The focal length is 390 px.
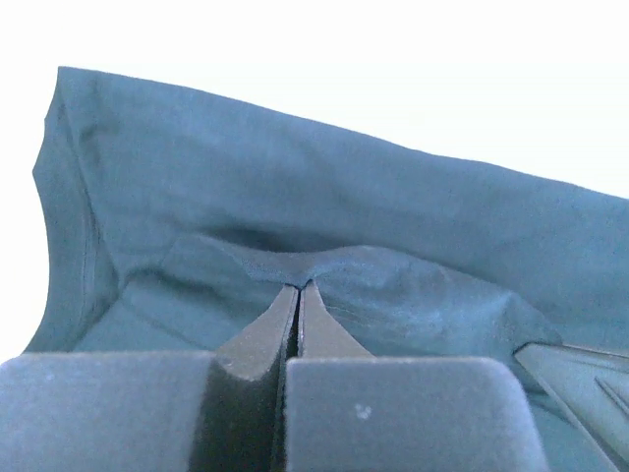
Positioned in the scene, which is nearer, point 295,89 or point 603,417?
point 603,417

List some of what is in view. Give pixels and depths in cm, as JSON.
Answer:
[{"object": "black t-shirt", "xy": [323, 196], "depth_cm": 25.8}]

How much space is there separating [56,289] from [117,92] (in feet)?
0.411

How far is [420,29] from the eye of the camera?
0.850 feet

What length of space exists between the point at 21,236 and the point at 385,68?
0.253 meters

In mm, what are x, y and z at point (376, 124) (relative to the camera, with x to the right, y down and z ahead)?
(41, -80, 262)

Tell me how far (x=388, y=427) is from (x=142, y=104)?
0.822 feet

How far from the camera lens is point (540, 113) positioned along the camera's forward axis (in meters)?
0.285

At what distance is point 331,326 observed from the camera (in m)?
0.097

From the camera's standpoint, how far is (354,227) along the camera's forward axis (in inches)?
10.42

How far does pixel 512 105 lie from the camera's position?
280mm

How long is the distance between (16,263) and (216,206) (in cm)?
12.4

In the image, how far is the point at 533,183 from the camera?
0.932ft

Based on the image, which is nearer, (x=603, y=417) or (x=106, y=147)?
(x=603, y=417)

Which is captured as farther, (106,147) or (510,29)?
(510,29)

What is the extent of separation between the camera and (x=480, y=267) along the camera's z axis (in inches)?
11.27

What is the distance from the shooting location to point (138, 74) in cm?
22.9

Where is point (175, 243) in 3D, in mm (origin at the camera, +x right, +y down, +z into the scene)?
(-88, 1, 238)
